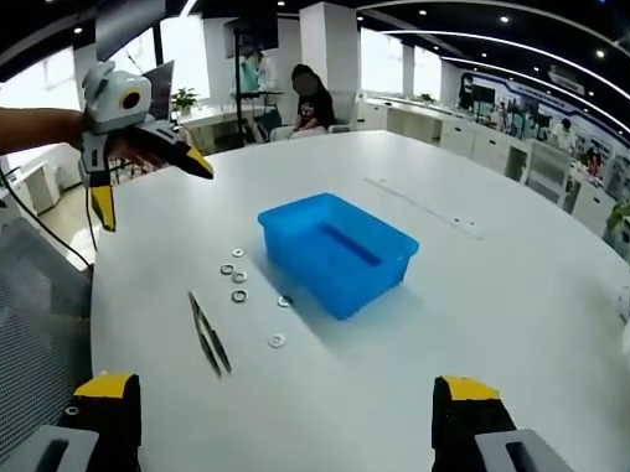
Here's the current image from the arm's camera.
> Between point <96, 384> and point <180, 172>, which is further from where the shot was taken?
point <180, 172>
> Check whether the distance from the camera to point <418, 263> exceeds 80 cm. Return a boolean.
False
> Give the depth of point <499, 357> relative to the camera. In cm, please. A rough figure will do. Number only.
21
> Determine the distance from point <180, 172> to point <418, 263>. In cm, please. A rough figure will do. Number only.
64
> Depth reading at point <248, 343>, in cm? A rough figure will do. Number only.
23
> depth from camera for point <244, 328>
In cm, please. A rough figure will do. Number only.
24
